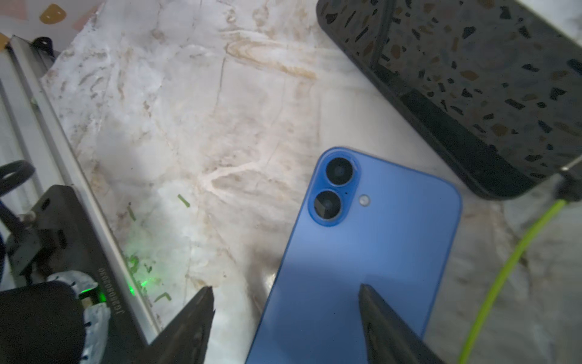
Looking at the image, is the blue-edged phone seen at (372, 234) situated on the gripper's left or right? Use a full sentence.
To center on the blue-edged phone seen at (372, 234), the arm must translate right.

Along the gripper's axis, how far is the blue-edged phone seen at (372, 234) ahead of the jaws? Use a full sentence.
The blue-edged phone seen at (372, 234) lies ahead of the gripper tips, along the gripper axis, by 0.7 in.

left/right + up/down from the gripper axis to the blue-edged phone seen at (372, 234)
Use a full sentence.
In the gripper frame, pointing the fingers straight at the blue-edged phone seen at (372, 234) calls for a shift of 1.6 in to the right and 0.8 in up.

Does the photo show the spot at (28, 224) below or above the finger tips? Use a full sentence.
The spot at (28, 224) appears above the finger tips in the photo.

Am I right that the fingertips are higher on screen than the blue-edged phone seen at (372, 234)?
No.

